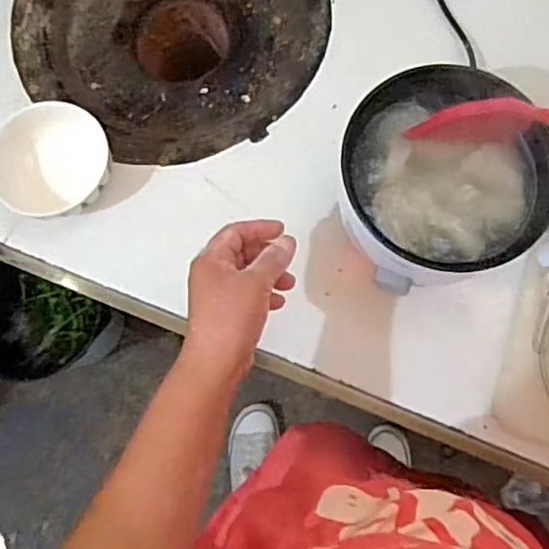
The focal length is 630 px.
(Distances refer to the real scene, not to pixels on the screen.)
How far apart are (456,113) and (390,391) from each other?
0.268 m

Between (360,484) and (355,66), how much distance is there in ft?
1.329

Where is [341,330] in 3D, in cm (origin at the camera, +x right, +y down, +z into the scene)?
(6.3, 5.1, 60.5)

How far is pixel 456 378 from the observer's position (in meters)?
0.599

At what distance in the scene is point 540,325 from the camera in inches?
23.27

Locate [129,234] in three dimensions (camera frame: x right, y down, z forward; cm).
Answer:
(-14.3, -4.1, 62.3)

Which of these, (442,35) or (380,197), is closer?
(380,197)

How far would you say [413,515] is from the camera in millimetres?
461

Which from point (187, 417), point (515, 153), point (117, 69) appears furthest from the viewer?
point (117, 69)

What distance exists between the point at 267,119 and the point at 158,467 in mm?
379

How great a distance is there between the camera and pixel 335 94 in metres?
0.640

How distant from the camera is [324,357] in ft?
1.958

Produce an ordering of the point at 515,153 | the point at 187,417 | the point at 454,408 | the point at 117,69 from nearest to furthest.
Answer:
1. the point at 187,417
2. the point at 515,153
3. the point at 454,408
4. the point at 117,69

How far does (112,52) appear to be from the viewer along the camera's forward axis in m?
0.716

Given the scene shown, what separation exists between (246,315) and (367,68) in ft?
1.123

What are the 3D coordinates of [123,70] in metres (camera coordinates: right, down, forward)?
(-0.179, -0.242, 0.719)

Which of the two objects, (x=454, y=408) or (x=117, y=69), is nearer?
(x=454, y=408)

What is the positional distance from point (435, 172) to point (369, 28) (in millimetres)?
219

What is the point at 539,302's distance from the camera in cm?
59.1

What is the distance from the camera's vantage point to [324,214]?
2.043 feet

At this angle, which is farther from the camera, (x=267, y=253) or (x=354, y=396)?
(x=354, y=396)

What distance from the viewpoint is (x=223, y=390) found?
420mm

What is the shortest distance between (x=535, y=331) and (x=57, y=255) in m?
0.461
